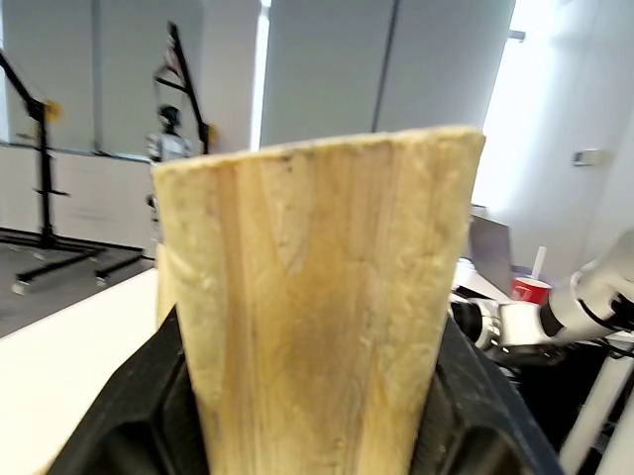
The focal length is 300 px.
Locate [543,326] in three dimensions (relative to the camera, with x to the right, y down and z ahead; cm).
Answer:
(27.2, 8.0, 36.1)

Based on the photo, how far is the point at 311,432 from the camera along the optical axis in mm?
64

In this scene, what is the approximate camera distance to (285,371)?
2.39 inches

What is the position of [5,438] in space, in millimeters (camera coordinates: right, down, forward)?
(-330, 191, 306)

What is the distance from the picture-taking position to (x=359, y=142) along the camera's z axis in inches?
2.03

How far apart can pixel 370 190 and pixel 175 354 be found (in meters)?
0.050

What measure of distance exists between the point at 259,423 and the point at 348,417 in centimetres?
1.9

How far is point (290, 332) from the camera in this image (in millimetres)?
59

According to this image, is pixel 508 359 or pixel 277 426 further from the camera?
pixel 508 359

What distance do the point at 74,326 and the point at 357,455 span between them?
0.633 metres

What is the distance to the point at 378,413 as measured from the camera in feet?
0.199

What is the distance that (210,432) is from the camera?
0.204 ft

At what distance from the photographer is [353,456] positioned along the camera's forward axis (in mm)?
66

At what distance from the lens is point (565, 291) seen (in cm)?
33.6

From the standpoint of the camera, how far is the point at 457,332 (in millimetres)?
67

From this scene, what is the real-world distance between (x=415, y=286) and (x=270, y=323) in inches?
1.11

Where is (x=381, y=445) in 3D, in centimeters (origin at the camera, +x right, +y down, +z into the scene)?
(1.3, 3.9, 6.2)

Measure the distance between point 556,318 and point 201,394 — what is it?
41.4 cm

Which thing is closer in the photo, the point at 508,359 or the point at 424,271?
the point at 424,271

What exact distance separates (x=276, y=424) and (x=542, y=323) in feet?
1.352
